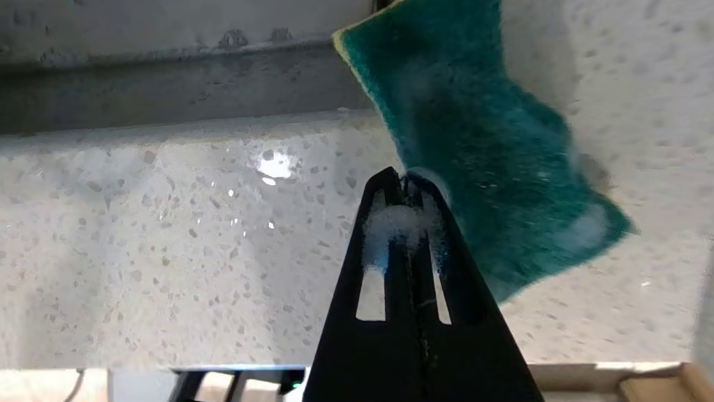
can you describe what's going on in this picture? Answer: a black gripper with some suds on it is reaching toward a worn green scrubbing sponge on a pale speckled counter. the counter looks wet and shiny, and there's a grey metal recess that looks like part of a sink at the upper left.
Give the range difference of point column 191, row 278 relative to the rectangular green-faced sponge at column 474, row 126. Use millimeters. Reply in plain English. Answer: Point column 191, row 278 is farther by 47 mm.
distance point column 46, row 69 and point column 191, row 278
Use millimeters. Reply in plain English. Answer: About 313 mm.
depth of point column 76, row 259
Use millimeters. Reply in plain English. Answer: It's about 177 mm away.
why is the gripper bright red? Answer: it isn't red, it's black
Camera-to-point column 542, row 324 range? Use millimeters. Reply in plain English. Answer: That's 173 mm.
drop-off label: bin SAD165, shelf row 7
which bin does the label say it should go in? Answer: it should go in bin SAD165.
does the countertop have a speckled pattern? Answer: yes, it's speckled
